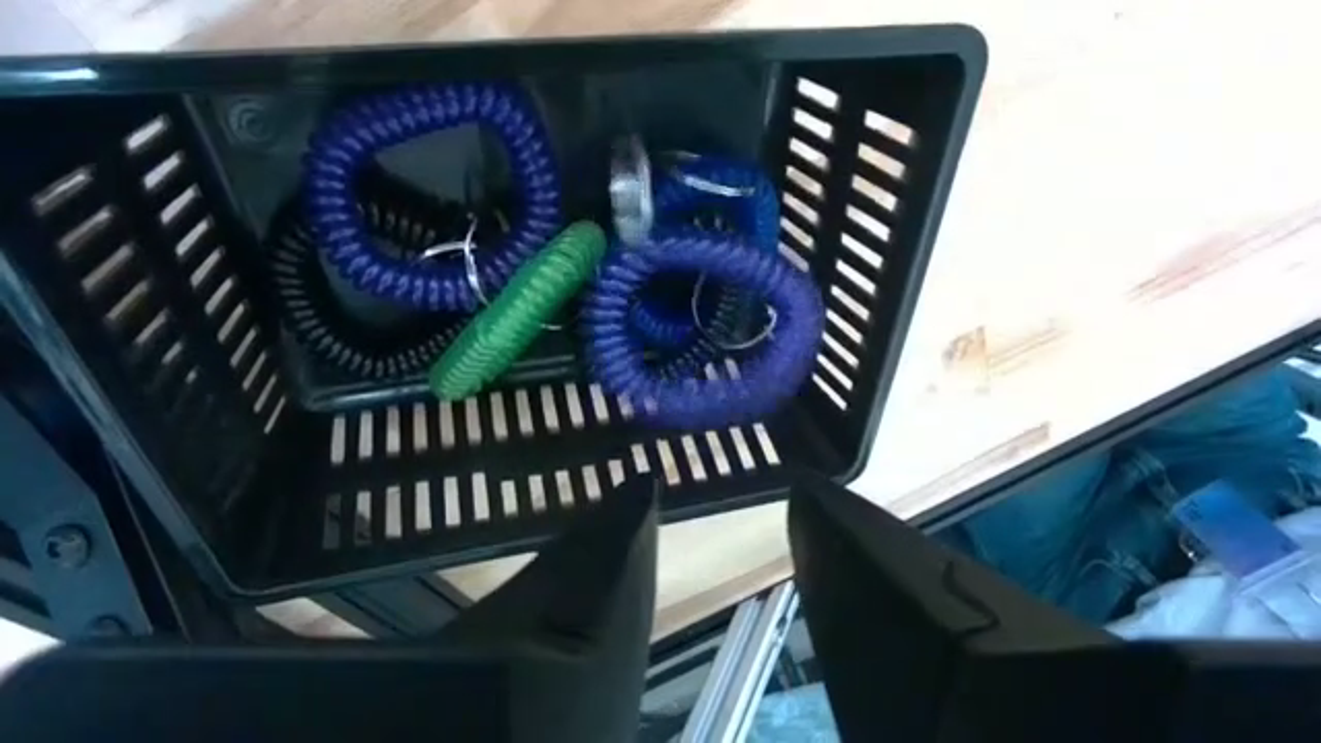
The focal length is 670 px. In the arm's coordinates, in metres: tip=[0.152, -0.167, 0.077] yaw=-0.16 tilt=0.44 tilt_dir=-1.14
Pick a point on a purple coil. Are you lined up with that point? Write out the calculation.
Purple coil: pixel (698, 403)
Spot straight below the gripper: (645, 298)
Error right in the picture ≈ 0.011 m
Error up in the picture ≈ -0.027 m
Picture right, in the arm's axes = (cos(yaw), sin(yaw)) = (cos(-0.16), sin(-0.16)) = (0.987, -0.159)
Picture up, in the arm's axes = (-sin(yaw), cos(yaw)) = (0.159, 0.987)
Move = error right × picture right + error up × picture up = 0.011 × (0.987, -0.159) + (-0.027) × (0.159, 0.987) = (0.007, -0.028) m
Target = tip + move = (0.152, -0.167) + (0.007, -0.028) = (0.159, -0.195) m
Distance to move = √(0.007² + (-0.028)²) = 0.029 m
Lined up (within 0.02 m)? 0.029 ≥ 0.02, so no
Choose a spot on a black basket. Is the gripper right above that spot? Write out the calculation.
Black basket: pixel (314, 494)
Spot straight below the gripper: (645, 298)
Error right in the picture ≈ -0.084 m
Error up in the picture ≈ -0.040 m
Picture right, in the arm's axes = (cos(yaw), sin(yaw)) = (cos(-0.16), sin(-0.16)) = (0.987, -0.159)
Picture up, in the arm's axes = (-sin(yaw), cos(yaw)) = (0.159, 0.987)
Move = error right × picture right + error up × picture up = -0.084 × (0.987, -0.159) + (-0.040) × (0.159, 0.987) = (-0.089, -0.026) m
Target = tip + move = (0.152, -0.167) + (-0.089, -0.026) = (0.063, -0.193) m
Distance to move = √((-0.089)² + (-0.026)²) = 0.093 m
Lined up (within 0.02 m)? 0.093 ≥ 0.02, so no
